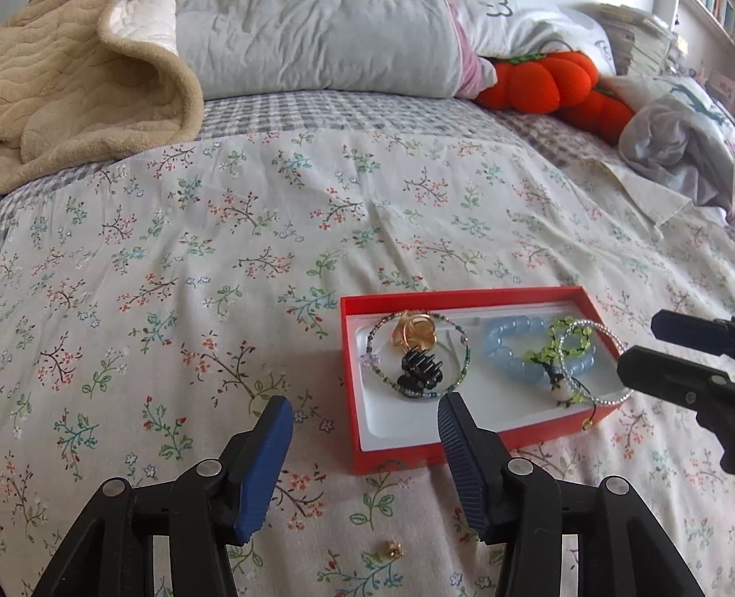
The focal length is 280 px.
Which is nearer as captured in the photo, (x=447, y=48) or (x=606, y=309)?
(x=606, y=309)

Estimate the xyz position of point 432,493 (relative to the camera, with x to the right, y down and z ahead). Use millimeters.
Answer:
(39, 112, 182)

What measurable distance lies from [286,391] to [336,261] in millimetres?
132

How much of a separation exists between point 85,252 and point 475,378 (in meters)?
0.433

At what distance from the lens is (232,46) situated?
1.491 ft

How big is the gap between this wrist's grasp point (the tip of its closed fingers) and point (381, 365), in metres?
0.056

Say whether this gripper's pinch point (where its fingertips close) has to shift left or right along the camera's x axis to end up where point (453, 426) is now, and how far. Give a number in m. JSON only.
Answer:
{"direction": "right", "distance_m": 0.026}

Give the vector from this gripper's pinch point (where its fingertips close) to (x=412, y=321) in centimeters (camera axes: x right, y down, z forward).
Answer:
(2.7, -2.7, 7.3)

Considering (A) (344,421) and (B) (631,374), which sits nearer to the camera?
(B) (631,374)

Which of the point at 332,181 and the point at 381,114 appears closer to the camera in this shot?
the point at 332,181

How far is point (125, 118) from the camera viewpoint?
0.392 meters

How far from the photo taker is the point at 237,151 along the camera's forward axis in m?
0.352

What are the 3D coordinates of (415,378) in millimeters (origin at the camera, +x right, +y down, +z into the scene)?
(25, 37, 177)

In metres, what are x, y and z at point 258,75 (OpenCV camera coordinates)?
(-0.208, -0.442, 0.502)

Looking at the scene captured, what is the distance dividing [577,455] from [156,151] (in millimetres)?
521

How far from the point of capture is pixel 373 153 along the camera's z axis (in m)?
0.383

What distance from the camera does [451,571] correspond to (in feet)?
0.488

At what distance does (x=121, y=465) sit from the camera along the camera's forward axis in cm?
16.1

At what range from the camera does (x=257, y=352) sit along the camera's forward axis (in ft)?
0.764

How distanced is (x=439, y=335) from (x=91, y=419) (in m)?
0.256

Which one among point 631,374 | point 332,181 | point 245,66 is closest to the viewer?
point 631,374

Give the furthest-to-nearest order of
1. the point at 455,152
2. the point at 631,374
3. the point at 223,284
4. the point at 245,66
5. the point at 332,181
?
1. the point at 245,66
2. the point at 455,152
3. the point at 332,181
4. the point at 223,284
5. the point at 631,374

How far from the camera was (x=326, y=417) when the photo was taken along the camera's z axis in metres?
0.208

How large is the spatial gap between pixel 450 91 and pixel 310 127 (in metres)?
0.373

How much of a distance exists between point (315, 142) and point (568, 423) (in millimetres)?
389

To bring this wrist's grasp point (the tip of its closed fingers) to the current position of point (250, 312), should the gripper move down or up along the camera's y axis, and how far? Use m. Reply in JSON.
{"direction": "up", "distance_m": 0.032}

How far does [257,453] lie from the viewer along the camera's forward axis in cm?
7.9
